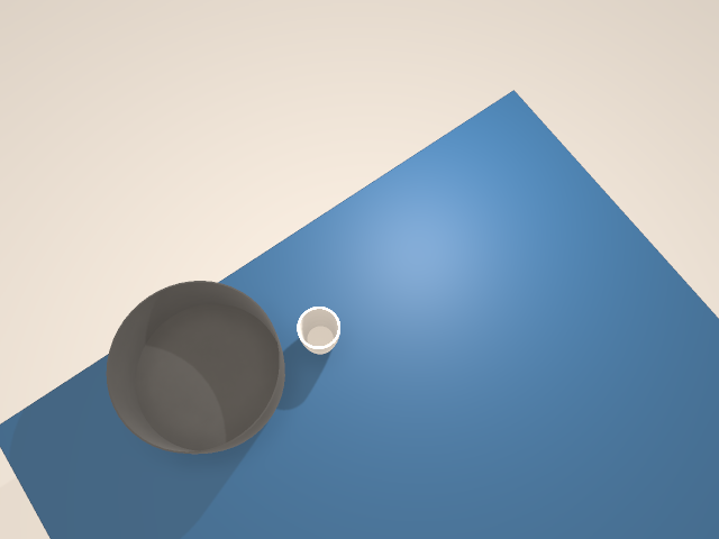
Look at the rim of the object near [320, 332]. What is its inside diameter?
6.1 cm
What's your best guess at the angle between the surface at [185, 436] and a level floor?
0°
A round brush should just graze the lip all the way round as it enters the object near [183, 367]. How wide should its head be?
25.5 cm
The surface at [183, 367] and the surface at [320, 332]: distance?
23.8 cm
